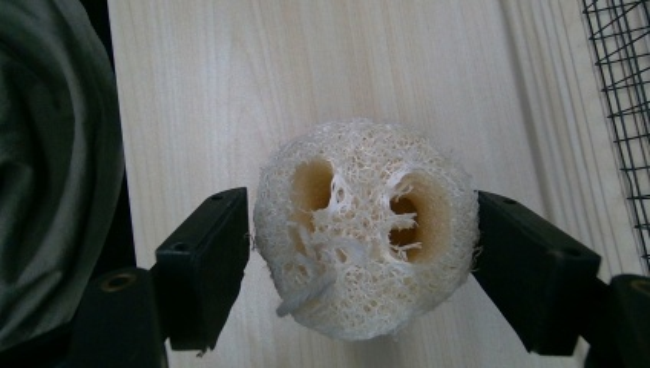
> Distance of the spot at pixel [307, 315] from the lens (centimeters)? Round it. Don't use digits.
seven centimetres
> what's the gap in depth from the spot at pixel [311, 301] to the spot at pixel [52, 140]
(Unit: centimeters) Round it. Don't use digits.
eighteen centimetres
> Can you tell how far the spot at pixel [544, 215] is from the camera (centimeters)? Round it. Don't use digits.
sixteen centimetres
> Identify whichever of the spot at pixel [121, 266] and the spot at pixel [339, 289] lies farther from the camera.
the spot at pixel [121, 266]
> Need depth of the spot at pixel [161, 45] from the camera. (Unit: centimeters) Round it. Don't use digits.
eighteen centimetres
